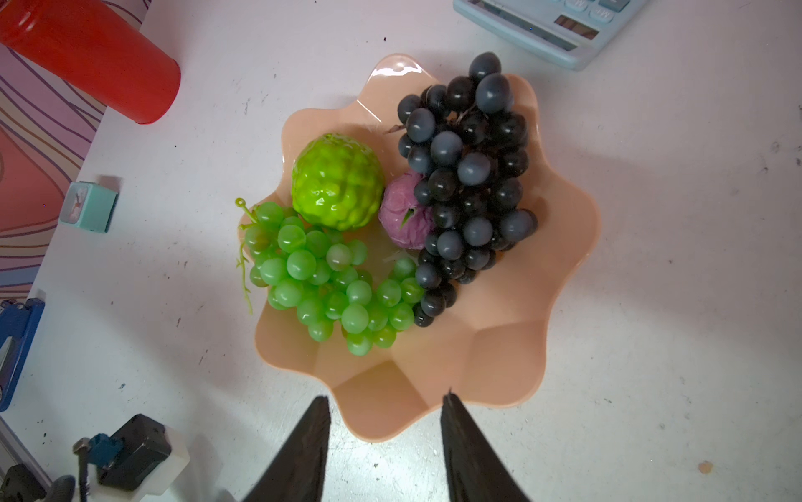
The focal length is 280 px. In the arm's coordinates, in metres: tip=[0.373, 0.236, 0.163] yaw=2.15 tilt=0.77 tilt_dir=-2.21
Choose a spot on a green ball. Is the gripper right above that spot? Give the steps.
Green ball: at (355, 318)
Spot straight below the gripper: (434, 364)
Offset right in the image ≈ -0.043 m
Offset up in the image ≈ 0.031 m
Image right, in the arm's axes = (cos(yaw), sin(yaw)) = (cos(2.15), sin(2.15)) = (-0.547, 0.837)
Image up, in the arm's axes = (-sin(yaw), cos(yaw)) = (-0.837, -0.547)
Move = offset right * image right + offset up * image up = -0.043 * (-0.547, 0.837) + 0.031 * (-0.837, -0.547) = (-0.002, -0.053) m
Target = tip + move = (0.373, 0.236) + (-0.002, -0.053) = (0.371, 0.183) m
Distance to move = sqrt((-0.002)^2 + (-0.053)^2) = 0.053 m
Lined up (within 0.02 m)? 0.053 >= 0.02, so no
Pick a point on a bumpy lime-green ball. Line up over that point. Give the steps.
Bumpy lime-green ball: at (338, 176)
Spot straight below the gripper: (434, 364)
Offset right in the image ≈ -0.053 m
Offset up in the image ≈ 0.120 m
Image right, in the arm's axes = (cos(yaw), sin(yaw)) = (cos(2.15), sin(2.15)) = (-0.547, 0.837)
Image up, in the arm's axes = (-sin(yaw), cos(yaw)) = (-0.837, -0.547)
Move = offset right * image right + offset up * image up = -0.053 * (-0.547, 0.837) + 0.120 * (-0.837, -0.547) = (-0.071, -0.110) m
Target = tip + move = (0.373, 0.236) + (-0.071, -0.110) = (0.302, 0.126) m
Distance to move = sqrt((-0.071)^2 + (-0.110)^2) = 0.131 m
Lined up already (within 0.02 m)? 0.131 >= 0.02, so no
